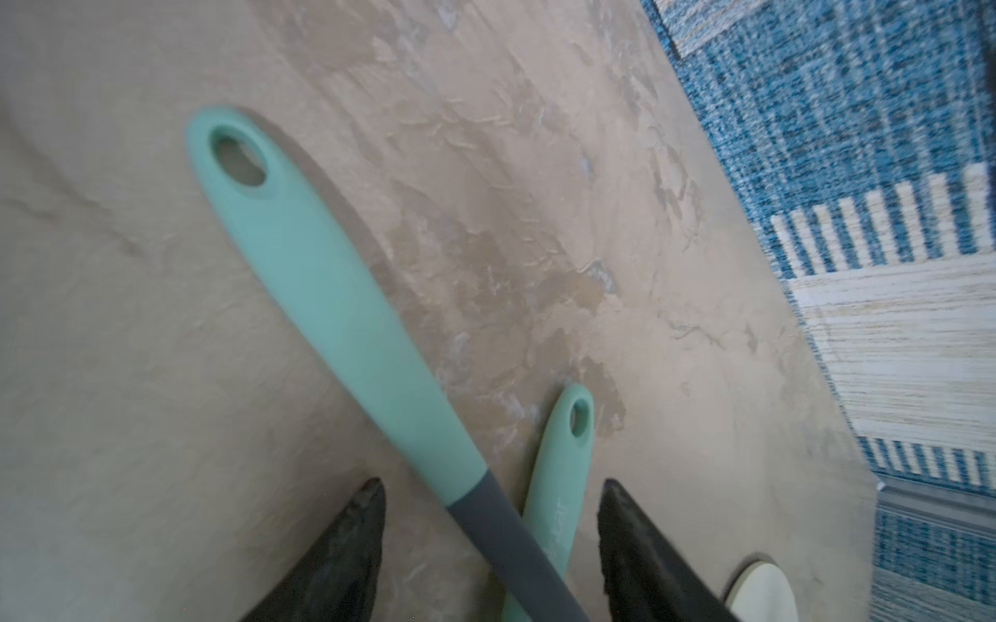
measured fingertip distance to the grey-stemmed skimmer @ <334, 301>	7 cm.
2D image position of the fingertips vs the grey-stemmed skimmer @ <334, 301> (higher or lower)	Lower.
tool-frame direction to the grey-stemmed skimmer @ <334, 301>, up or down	Up.
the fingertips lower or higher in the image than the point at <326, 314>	Lower.
